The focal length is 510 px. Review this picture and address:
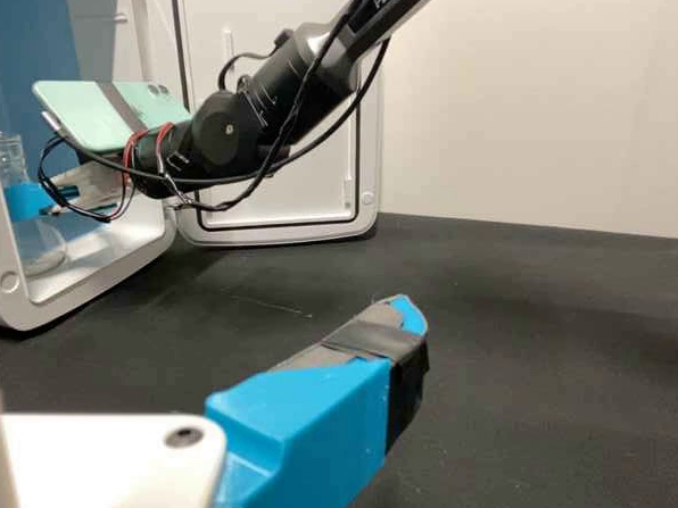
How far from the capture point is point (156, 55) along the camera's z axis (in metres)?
0.588

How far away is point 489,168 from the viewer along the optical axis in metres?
0.763

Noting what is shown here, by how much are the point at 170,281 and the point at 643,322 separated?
490mm

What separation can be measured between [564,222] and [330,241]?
34.8 cm

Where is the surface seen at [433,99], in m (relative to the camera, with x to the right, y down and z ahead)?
(0.138, -0.225, 0.751)

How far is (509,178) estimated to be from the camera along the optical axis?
76.1 cm

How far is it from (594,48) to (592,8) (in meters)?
0.048

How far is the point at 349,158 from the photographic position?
2.211 ft

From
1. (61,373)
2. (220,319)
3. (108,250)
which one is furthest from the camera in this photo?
(108,250)

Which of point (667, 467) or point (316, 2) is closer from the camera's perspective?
point (667, 467)

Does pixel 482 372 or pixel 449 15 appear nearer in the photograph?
pixel 482 372

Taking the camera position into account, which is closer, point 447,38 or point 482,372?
point 482,372

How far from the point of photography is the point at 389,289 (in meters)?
0.561

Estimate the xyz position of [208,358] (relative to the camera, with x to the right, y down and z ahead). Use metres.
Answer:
(-0.111, 0.089, 0.430)

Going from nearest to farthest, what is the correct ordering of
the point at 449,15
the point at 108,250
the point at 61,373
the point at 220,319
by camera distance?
the point at 61,373
the point at 220,319
the point at 108,250
the point at 449,15

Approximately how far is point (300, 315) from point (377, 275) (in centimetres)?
12.9

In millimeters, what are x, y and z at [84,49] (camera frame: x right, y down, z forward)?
(-292, -235, 589)

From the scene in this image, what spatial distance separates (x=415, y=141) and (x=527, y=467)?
1.803 ft

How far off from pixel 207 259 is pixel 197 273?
4.5cm

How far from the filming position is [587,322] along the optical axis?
493 millimetres

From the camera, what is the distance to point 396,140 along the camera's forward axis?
0.784 m

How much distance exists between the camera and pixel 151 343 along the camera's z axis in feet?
1.489

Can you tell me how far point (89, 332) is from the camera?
473 mm
